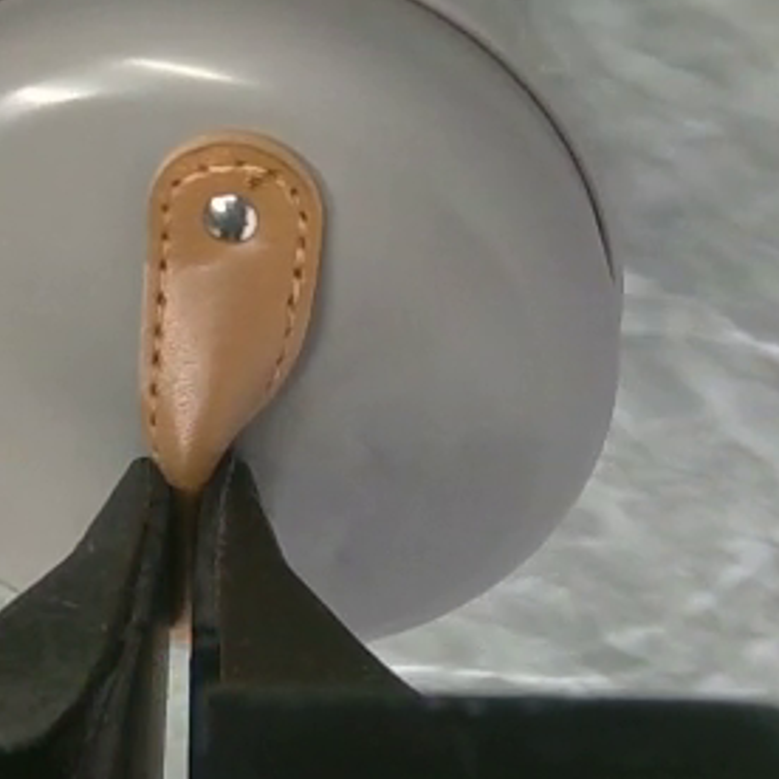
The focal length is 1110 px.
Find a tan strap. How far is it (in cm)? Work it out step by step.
Location: (238, 201)
Endpoints: (219, 461), (242, 137)
Size in the image = √((242 - 219)² + (461 - 137)²) = 325 px
Real size ≈ 3.9 cm
Distance from the camera = focal length · real size / size in the image = 1110 · 3.9 / 325 = 13.3 cm
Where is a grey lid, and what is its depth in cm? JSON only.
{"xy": [438, 427], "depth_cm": 13.9}
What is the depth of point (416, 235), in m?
0.13
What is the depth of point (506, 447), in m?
0.14
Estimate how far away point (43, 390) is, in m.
0.14
